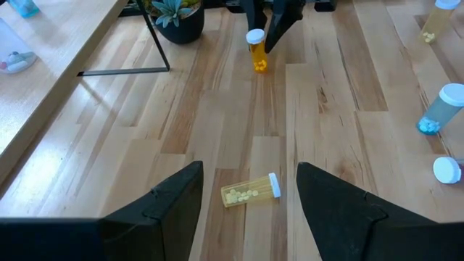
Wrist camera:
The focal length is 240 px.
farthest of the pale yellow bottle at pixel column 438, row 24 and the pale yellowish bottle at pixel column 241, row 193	the pale yellow bottle
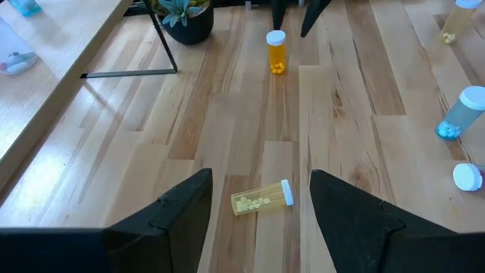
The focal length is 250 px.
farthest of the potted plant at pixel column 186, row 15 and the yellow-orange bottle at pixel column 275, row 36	the potted plant
